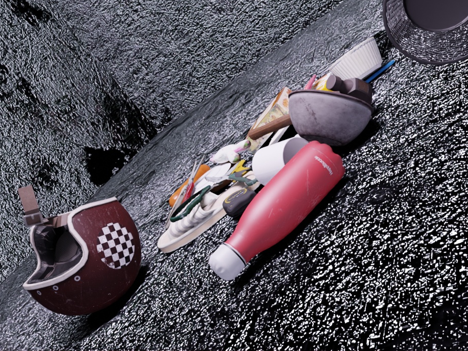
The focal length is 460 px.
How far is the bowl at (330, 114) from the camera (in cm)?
78.5
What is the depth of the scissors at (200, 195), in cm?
90.6
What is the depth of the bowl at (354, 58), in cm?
102.2
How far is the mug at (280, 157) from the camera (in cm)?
82.1
